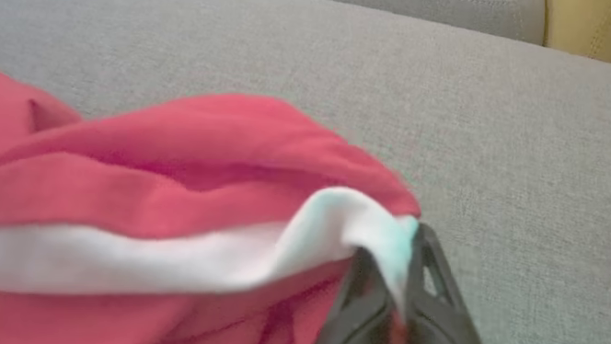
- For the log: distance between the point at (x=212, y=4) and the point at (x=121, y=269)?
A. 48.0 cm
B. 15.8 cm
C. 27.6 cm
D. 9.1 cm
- C
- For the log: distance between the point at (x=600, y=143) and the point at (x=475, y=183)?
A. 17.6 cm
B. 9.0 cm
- B
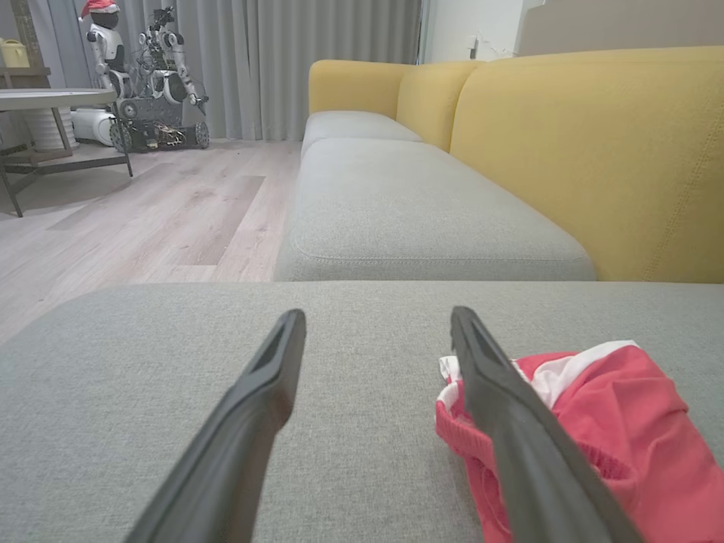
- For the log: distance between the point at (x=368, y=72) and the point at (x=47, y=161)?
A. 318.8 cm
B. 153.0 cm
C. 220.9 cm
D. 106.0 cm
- C
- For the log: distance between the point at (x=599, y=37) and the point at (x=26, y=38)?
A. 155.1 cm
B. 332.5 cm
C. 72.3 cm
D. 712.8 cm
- B
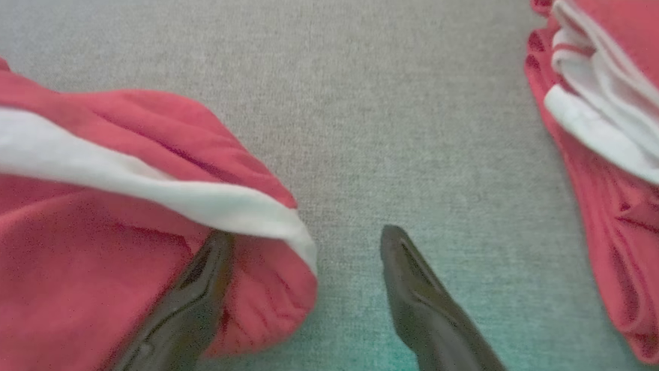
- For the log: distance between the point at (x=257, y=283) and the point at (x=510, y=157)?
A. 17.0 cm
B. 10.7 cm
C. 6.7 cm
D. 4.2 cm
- B
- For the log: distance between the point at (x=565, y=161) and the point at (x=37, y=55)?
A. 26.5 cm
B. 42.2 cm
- A
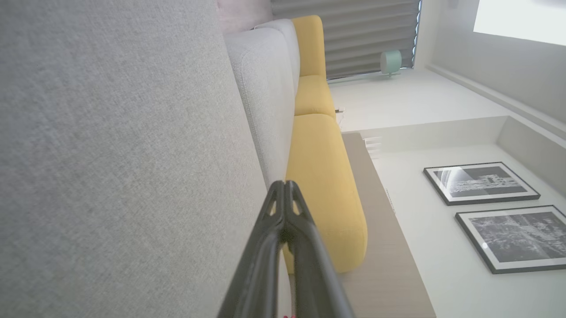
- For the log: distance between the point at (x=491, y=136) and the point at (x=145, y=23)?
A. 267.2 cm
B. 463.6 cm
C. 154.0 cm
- A
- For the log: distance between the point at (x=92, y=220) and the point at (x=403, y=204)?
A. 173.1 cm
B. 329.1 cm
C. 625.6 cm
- A
